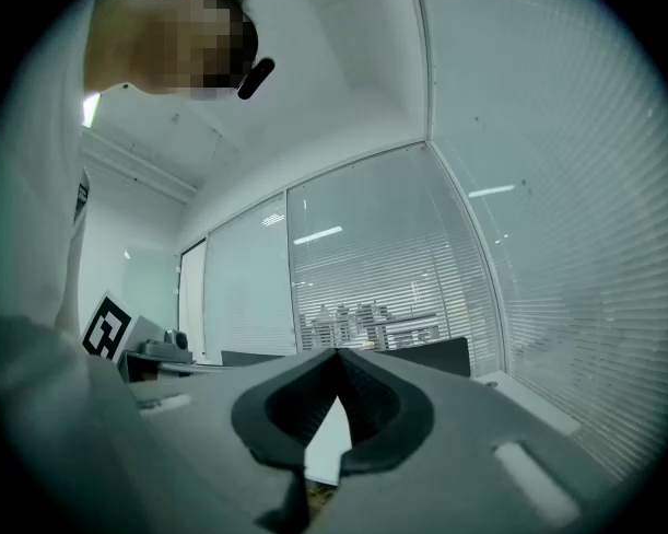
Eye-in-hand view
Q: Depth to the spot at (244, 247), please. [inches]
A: Approx. 55.2 in
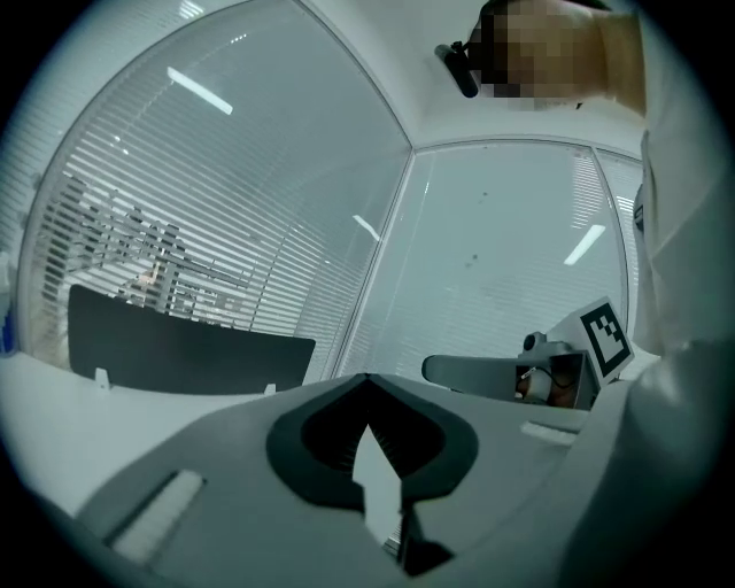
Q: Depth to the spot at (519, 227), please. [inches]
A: Approx. 21.6 in
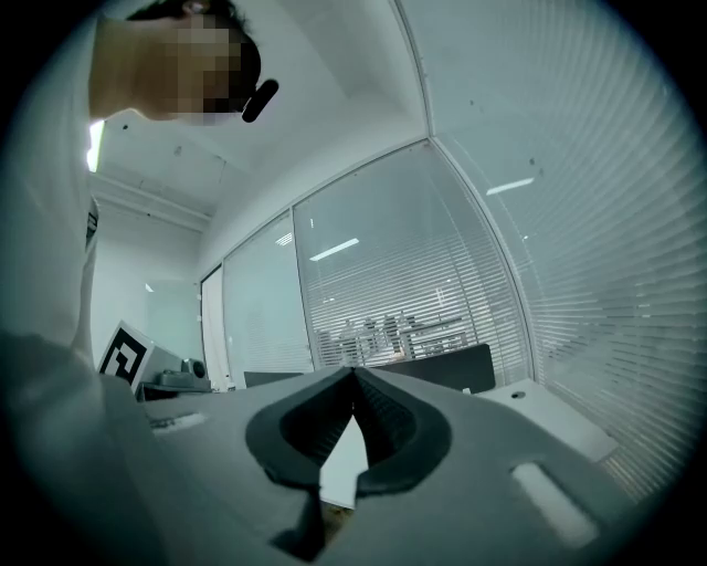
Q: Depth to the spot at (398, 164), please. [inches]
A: Approx. 38.4 in
